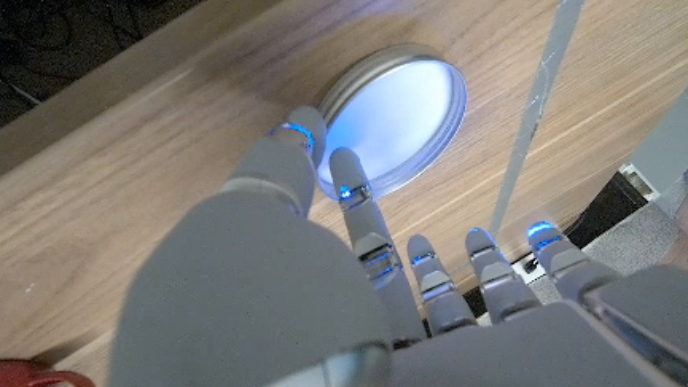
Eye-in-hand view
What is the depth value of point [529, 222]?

48.8 centimetres.

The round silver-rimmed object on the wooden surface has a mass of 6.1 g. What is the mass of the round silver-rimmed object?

The round silver-rimmed object has a mass of 6.1 g.

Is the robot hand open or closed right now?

Partly open

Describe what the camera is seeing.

A grey robotic hand with glowing blue bands near its fingertips reaches over a wood-grain surface. Its thumb and index finger are at the edge of a round, silver-rimmed lid with a pale inside. A strip of clear or greyish tape runs across the surface, dark cables are visible in the top left corner, and part of a red object shows at the bottom left.

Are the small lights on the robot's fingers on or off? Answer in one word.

On

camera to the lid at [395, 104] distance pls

16.6 centimetres.

